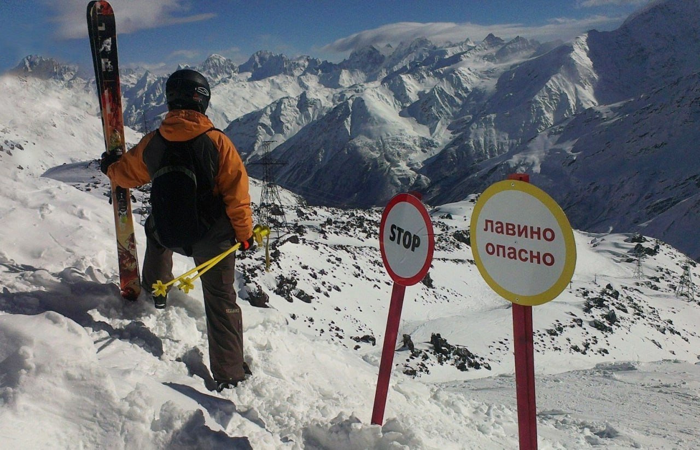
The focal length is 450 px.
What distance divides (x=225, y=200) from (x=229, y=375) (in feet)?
4.90

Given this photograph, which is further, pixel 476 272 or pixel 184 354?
pixel 476 272

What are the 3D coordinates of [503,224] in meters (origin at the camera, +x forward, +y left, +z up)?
(2.70, -0.91, 0.00)

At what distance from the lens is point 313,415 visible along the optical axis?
12.3ft

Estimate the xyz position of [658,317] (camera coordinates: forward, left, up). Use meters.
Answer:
(41.03, -27.88, -8.32)

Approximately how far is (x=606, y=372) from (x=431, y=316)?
775 inches

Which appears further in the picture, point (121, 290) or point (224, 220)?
point (121, 290)

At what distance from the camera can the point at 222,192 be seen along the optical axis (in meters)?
3.71

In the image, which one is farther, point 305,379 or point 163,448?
point 305,379

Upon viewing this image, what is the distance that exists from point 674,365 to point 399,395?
9.58 meters

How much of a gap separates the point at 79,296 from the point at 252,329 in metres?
1.75

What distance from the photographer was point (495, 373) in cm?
1902

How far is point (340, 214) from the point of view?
71.3 meters

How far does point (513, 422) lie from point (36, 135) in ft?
77.8

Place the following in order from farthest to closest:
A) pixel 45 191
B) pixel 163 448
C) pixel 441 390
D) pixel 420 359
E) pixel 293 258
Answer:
pixel 293 258 → pixel 420 359 → pixel 45 191 → pixel 441 390 → pixel 163 448

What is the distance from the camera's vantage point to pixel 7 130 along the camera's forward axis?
9.20 metres

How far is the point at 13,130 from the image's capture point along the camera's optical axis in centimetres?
1186

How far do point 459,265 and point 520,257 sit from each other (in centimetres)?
4131

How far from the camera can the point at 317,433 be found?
11.0 feet

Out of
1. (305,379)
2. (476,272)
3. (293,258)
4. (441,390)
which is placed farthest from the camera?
(476,272)

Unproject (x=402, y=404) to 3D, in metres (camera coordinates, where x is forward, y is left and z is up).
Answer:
(4.73, -0.55, -1.86)

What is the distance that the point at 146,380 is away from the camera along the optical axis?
3094 mm

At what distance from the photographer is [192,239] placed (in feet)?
11.8
